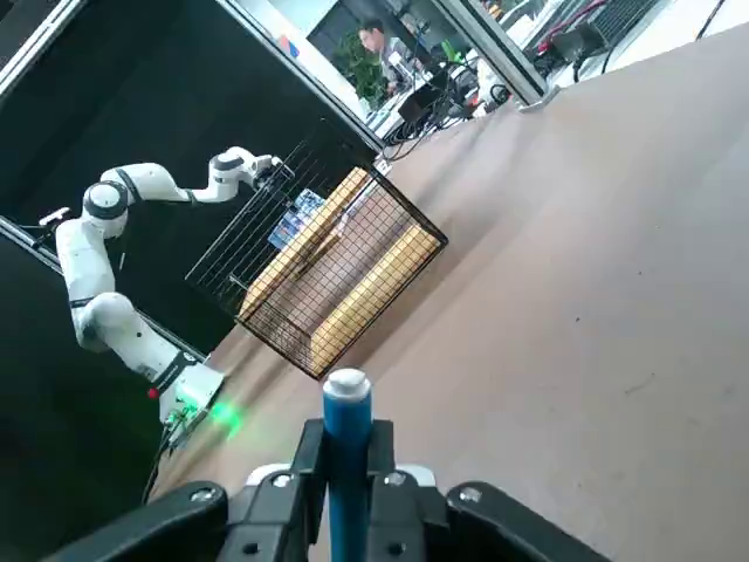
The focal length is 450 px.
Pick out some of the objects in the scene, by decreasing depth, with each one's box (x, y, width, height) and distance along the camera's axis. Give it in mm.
- yellow wooden block: [310, 225, 128, 148], 700 mm
- yellow wooden block: [240, 167, 129, 150], 645 mm

